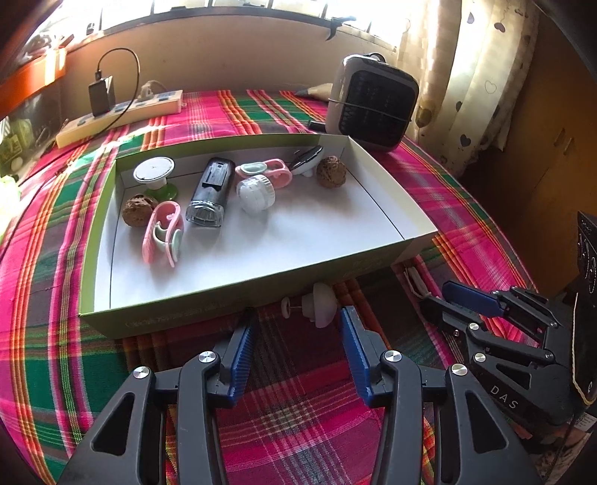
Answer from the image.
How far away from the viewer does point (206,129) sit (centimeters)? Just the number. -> 25.2
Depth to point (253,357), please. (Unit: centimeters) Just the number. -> 11.6
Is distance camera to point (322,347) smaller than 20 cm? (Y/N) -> Y
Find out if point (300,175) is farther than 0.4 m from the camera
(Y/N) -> N
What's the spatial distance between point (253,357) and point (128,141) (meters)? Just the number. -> 0.309
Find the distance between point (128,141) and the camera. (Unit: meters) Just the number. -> 0.220
